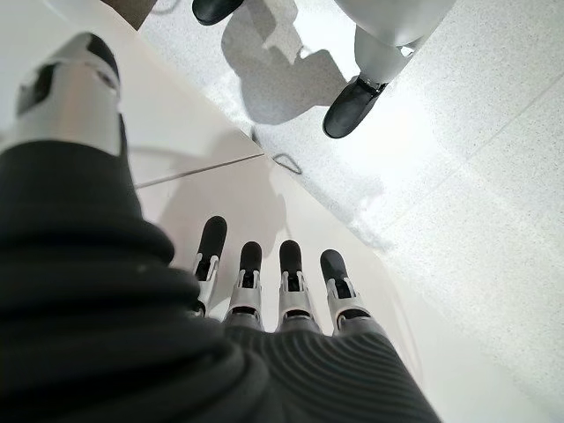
Estimate depth: the spot at pixel (531, 284).
[1] 20.4 cm [2] 91.4 cm [3] 55.4 cm [4] 33.6 cm
3

Estimate depth: the spot at pixel (264, 124).
[1] 97.5 cm [2] 59.0 cm
2

Estimate depth: the spot at pixel (140, 150).
[1] 72.4 cm [2] 36.5 cm [3] 18.4 cm
3

Estimate depth: the spot at pixel (256, 151).
[1] 80.4 cm [2] 236.0 cm [3] 47.0 cm [4] 137.8 cm
3

Estimate depth: the spot at pixel (487, 286).
[1] 108.9 cm [2] 56.7 cm
2

Estimate depth: the spot at pixel (258, 21).
[1] 29.2 cm [2] 56.7 cm [3] 15.1 cm [4] 109.8 cm
2

Along the viewing direction, how far away is the spot at pixel (315, 138)?
[1] 27.0 cm [2] 124.2 cm [3] 12.6 cm [4] 57.9 cm
4

